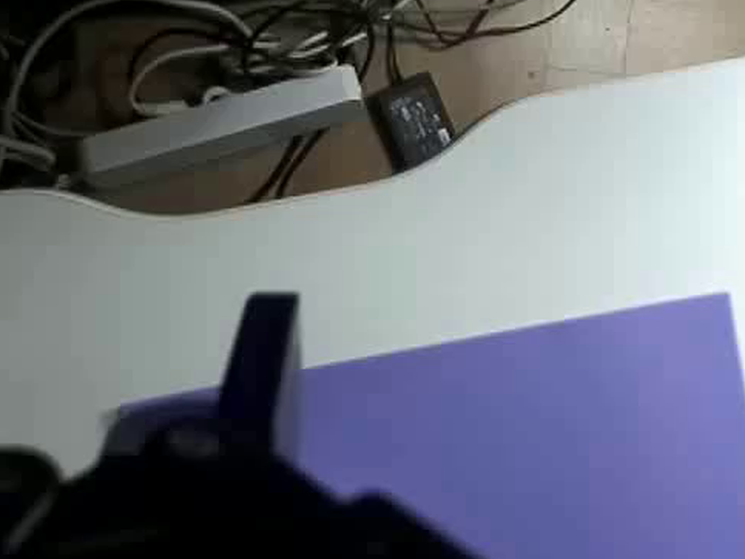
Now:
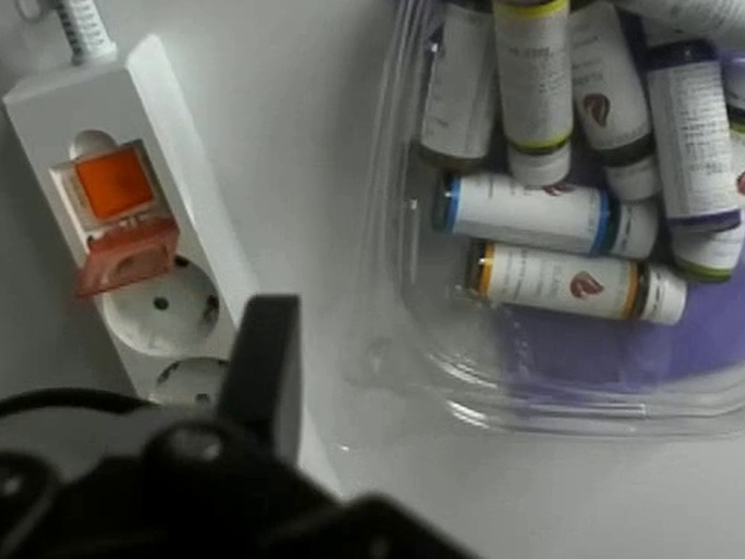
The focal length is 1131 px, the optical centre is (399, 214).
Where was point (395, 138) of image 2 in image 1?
out of view
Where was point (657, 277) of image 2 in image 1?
out of view
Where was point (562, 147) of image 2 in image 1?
out of view
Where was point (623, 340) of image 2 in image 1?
out of view
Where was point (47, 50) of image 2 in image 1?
out of view
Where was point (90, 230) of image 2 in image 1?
out of view
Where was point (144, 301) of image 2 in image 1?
out of view
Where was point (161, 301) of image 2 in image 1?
out of view
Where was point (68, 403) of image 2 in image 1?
out of view
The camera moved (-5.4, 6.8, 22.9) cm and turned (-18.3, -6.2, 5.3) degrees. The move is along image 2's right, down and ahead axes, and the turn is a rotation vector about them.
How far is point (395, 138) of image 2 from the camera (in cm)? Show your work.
In image 1: out of view, so can't triangulate
Estimated depth ≈ 40.9 cm
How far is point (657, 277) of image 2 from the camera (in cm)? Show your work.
In image 1: out of view, so can't triangulate
Estimated depth ≈ 40.8 cm
